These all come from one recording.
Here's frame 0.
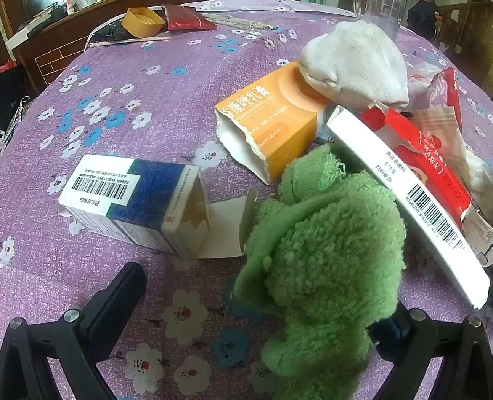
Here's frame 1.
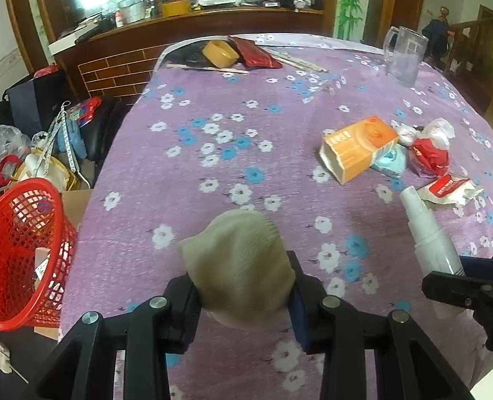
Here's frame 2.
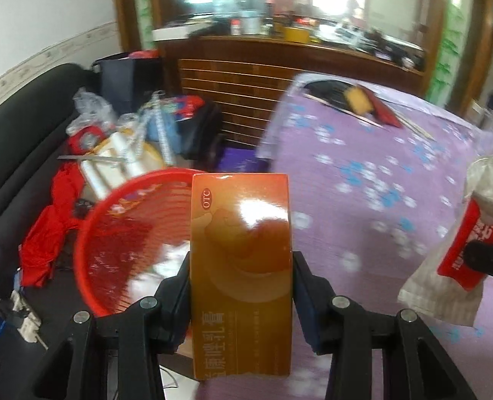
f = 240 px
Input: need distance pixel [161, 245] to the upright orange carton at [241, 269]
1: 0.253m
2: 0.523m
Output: 1
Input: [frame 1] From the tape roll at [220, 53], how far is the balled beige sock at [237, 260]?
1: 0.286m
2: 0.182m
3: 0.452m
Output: 3
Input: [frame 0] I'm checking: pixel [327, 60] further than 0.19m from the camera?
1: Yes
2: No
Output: 2
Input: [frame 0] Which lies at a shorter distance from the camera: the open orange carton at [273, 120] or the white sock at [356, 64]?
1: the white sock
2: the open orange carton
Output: 1
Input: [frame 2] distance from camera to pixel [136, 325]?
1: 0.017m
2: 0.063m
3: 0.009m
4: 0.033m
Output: 2
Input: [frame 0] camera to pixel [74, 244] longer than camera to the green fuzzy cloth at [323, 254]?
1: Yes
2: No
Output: 1
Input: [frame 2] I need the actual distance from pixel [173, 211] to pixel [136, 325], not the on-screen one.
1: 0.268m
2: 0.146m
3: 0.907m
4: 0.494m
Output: 1
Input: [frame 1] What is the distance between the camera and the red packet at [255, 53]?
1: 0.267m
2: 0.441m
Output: 2
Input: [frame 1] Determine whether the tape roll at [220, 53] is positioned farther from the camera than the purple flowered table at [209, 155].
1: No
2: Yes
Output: 2
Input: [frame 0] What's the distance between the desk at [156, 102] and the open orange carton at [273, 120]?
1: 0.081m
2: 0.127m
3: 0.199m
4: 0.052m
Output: 2
